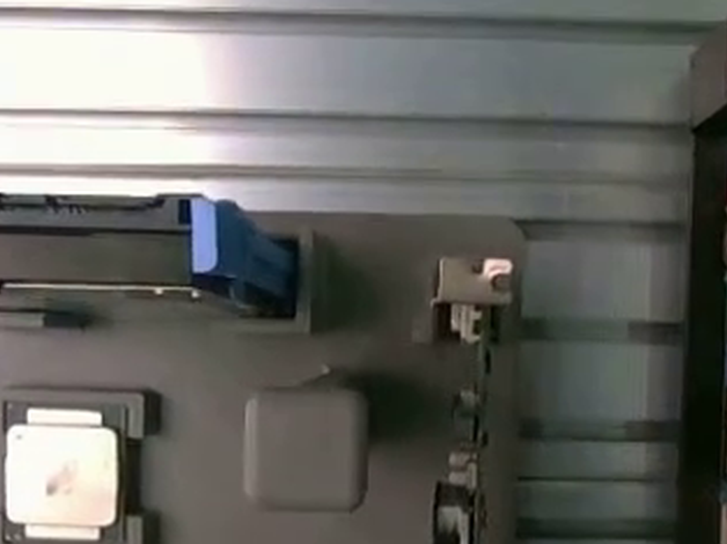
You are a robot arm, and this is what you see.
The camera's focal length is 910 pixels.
Which is at a greater distance from the camera, the point at (417, 253) or the point at (221, 216)?
The point at (417, 253) is further away.

Report the depth value at the point at (392, 15).
Looks like 0.373 m.

Tell me the distance between the camera and the point at (12, 200).
Its depth is about 0.218 m.

Which is at a greater distance from the camera, the point at (142, 538) or the point at (179, 255)?
The point at (142, 538), I'd say.

Camera distance of the point at (549, 40)?
0.368 m from the camera.

